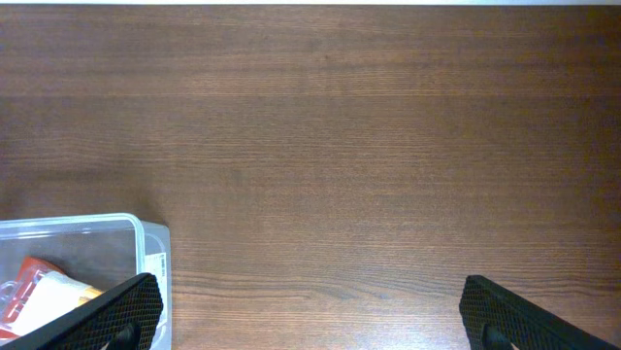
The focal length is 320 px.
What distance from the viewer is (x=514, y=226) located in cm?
42.2

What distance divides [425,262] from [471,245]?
0.219ft

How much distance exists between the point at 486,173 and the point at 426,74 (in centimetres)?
16.6

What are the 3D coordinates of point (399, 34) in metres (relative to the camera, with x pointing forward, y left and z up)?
(0.474, -0.138, 0.210)

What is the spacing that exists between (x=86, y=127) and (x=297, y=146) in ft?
0.986

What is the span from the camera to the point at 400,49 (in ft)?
1.539

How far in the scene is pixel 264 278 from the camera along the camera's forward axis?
40.8cm

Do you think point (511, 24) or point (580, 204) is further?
point (511, 24)

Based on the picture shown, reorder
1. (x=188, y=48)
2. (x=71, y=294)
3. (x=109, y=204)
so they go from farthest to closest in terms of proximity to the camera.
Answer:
(x=188, y=48)
(x=109, y=204)
(x=71, y=294)

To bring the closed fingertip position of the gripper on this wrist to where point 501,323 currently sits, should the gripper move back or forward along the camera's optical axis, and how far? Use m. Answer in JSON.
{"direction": "back", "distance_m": 0.019}

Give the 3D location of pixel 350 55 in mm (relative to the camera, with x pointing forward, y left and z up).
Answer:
(466, -64, 175)

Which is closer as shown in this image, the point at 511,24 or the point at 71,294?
the point at 71,294

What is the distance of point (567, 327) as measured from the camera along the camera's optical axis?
0.063 metres

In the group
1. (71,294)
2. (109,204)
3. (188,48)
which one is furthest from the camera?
(188,48)

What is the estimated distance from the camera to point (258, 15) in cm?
47.8

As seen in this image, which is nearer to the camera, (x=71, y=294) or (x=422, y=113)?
(x=71, y=294)

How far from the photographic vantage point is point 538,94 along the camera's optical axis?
0.458 meters

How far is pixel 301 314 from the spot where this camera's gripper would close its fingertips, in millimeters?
337

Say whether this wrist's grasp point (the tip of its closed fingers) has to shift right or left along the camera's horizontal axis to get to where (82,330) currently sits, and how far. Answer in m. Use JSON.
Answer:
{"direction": "left", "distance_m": 0.046}

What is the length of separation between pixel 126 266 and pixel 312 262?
0.799 feet

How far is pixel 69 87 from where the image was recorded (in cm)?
45.4

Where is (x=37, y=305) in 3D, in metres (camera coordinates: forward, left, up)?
(0.363, 0.314, -0.153)

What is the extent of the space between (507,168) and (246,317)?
0.406 m

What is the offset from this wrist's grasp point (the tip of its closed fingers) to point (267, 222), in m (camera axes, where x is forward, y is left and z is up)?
(0.326, 0.054, -0.029)

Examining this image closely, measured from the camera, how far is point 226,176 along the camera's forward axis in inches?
16.99

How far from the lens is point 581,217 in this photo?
426mm

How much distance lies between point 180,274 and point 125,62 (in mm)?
318
